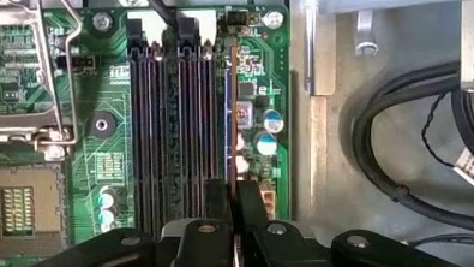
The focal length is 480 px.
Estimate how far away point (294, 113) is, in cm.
21.4
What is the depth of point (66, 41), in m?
0.18
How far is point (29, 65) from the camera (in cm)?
19.9
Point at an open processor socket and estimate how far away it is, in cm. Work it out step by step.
Location: (11, 205)
Endpoints: (14, 167), (19, 255)
Size in pixels = √((19 - 14)² + (255 - 167)²) = 88 px
Actual size ≈ 3.9 cm
Depth = focal length × actual size / size in pixels = 480 × 3.9 / 88 = 21.3 cm
